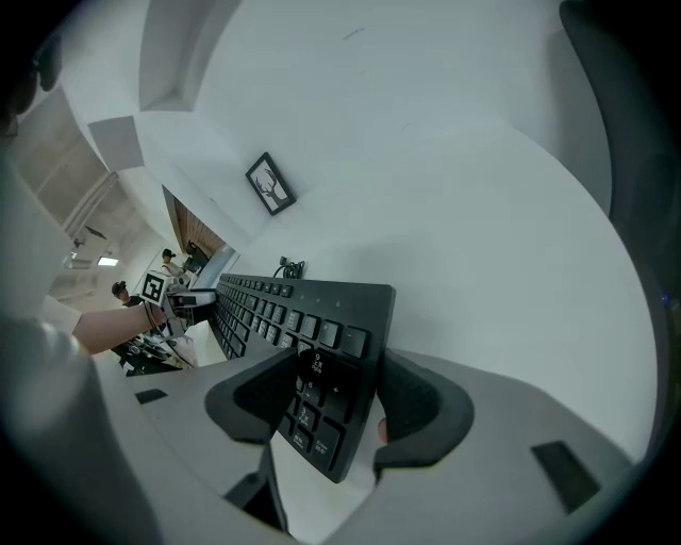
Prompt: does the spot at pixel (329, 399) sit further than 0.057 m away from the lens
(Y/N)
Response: Y

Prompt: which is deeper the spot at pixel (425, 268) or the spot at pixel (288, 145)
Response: The spot at pixel (288, 145)

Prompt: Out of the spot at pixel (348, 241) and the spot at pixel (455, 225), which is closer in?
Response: The spot at pixel (455, 225)

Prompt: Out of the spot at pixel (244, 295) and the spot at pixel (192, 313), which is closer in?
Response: The spot at pixel (244, 295)

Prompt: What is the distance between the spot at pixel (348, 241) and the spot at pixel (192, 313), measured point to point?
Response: 0.371 m

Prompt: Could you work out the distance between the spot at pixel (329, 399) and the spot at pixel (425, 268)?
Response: 0.129 m

